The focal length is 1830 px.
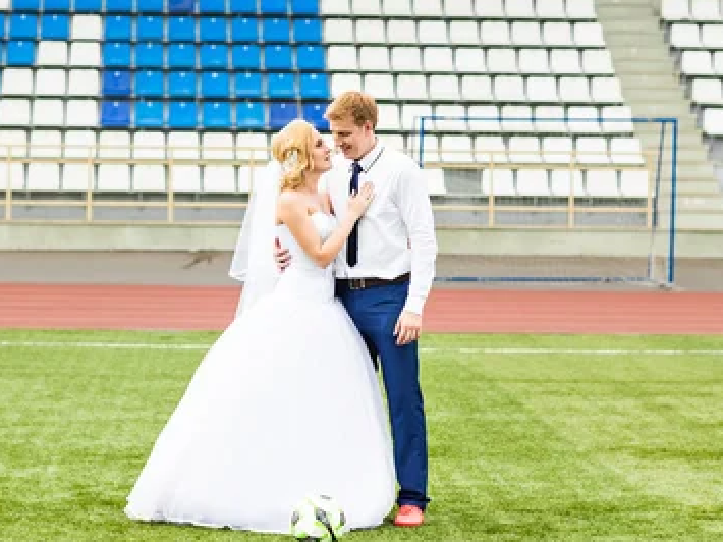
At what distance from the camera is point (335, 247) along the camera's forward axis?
820cm

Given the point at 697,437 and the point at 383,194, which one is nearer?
the point at 383,194

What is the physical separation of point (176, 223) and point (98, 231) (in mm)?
1273

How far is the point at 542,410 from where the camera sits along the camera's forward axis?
12.8 meters

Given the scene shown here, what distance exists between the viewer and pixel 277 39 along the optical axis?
34.9 m

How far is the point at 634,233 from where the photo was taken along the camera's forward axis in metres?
30.1

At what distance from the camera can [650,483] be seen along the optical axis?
972 centimetres

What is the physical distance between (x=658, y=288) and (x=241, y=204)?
870 centimetres

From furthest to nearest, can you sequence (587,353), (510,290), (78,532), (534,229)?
(534,229) > (510,290) > (587,353) > (78,532)

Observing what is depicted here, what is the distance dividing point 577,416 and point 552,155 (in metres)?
19.6

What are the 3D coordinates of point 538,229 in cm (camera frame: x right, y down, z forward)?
(290, -68, 2994)

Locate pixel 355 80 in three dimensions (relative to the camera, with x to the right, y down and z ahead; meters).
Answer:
(-0.11, -3.51, 33.75)

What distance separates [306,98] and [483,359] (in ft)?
58.1

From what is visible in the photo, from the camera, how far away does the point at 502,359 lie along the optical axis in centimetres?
1636

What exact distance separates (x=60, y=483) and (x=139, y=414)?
9.70 feet

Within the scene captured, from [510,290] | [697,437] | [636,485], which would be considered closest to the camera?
[636,485]

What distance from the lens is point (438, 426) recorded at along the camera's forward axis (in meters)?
11.9

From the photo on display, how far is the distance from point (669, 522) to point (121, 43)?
27.6 m

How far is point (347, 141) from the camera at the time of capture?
8109mm

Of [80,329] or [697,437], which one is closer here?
[697,437]

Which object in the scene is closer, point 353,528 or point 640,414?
point 353,528

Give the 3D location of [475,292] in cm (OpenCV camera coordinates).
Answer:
(153, 29, 2448)

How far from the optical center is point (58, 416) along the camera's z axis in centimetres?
1203
